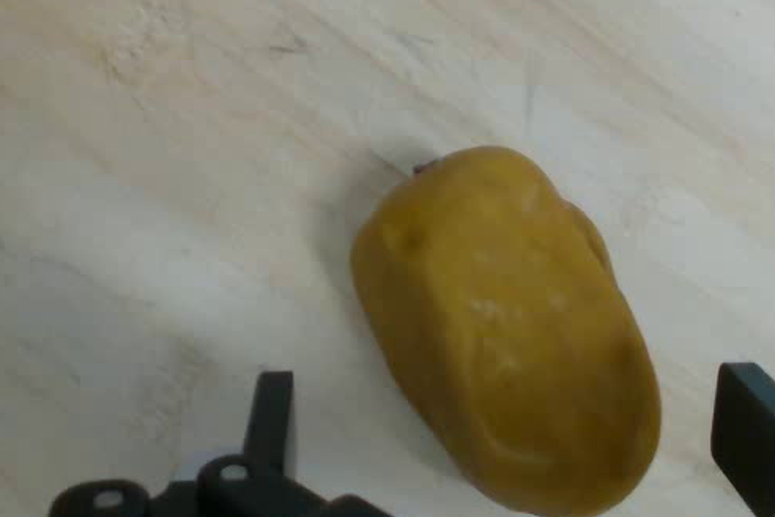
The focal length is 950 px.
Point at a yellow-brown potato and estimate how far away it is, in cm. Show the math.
Pixel: (511, 327)
Edges: (431, 165), (593, 515)
Span in pixels = sqrt((593 - 431)**2 + (515 - 165)**2) = 386 px
Real span ~ 9.0 cm
Depth = focal length * real span / span in pixels = 950 * 9.0 / 386 = 22.2 cm
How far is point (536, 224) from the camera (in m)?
0.217
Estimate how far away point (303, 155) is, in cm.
25.8
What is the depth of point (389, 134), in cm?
26.6
